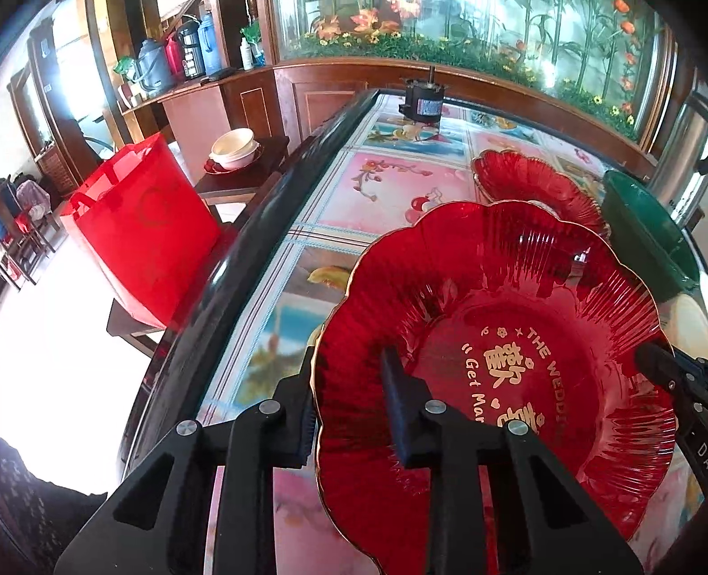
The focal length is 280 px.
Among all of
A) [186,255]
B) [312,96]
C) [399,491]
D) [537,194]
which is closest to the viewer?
[399,491]

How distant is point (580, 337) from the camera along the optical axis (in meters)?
0.132

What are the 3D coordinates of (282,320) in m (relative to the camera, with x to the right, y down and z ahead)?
(-0.045, 0.021, 0.168)

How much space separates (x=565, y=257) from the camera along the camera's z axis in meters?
0.140

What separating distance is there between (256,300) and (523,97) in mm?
1209

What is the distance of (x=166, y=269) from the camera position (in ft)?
1.330

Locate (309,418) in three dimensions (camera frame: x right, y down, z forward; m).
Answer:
(-0.014, 0.041, 0.079)

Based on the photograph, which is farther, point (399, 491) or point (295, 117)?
point (295, 117)

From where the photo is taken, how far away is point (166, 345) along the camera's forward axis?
0.512 ft

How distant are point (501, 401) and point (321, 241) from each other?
163 millimetres

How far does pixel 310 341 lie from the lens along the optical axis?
160 millimetres

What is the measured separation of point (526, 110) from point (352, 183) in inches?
42.78

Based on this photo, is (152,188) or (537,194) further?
(152,188)

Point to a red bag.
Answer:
[143, 231]

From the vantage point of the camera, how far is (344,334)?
0.114 metres

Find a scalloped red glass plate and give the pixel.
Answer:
(511, 289)

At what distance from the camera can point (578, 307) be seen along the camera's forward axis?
0.448 feet

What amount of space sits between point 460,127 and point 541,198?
0.181m

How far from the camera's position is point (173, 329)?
163mm
